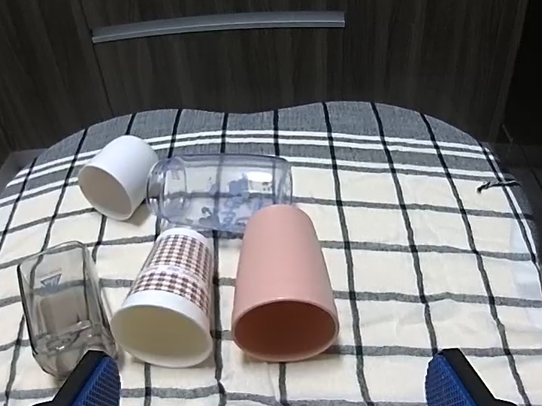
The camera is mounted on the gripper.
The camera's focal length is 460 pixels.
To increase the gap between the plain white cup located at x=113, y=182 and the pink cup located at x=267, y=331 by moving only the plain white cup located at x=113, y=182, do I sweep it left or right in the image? left
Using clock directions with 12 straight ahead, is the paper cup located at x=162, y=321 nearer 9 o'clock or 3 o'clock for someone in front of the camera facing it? 3 o'clock
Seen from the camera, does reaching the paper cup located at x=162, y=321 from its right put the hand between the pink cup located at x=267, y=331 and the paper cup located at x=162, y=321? yes
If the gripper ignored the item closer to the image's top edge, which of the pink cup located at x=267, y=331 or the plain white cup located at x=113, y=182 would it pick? the pink cup
